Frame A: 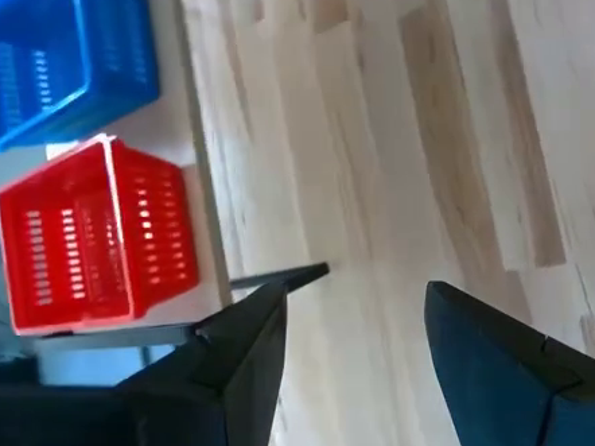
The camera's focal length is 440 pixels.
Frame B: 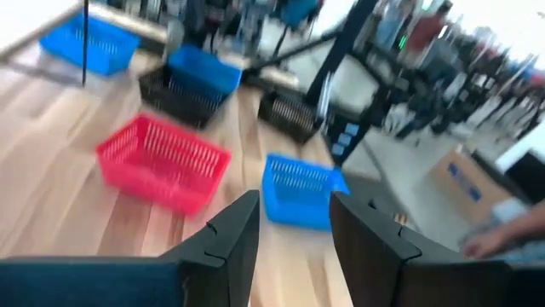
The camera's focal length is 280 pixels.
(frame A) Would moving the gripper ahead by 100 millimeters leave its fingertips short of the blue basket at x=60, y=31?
yes
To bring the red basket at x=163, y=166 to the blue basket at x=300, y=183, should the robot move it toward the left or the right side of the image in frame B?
right
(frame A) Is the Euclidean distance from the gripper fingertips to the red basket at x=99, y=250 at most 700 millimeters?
yes
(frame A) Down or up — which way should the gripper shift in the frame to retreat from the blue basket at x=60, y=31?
down
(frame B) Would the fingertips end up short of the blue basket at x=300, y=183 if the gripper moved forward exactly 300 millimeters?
yes
